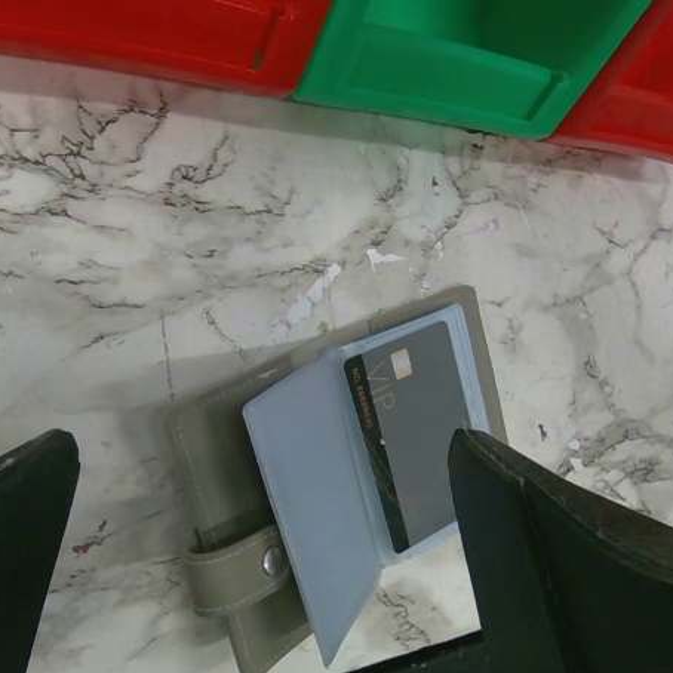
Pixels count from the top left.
<question>The distance from the gripper fingertips to the green bin seen at x=485, y=65 is what? Report lengths in inches. Return JSON.</question>
<answer>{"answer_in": 6.5}</answer>
<question>Report fingertip-to-thin credit card seen at x=402, y=377 range. Report lengths in inches. Return JSON.</question>
<answer>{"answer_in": 4.8}</answer>
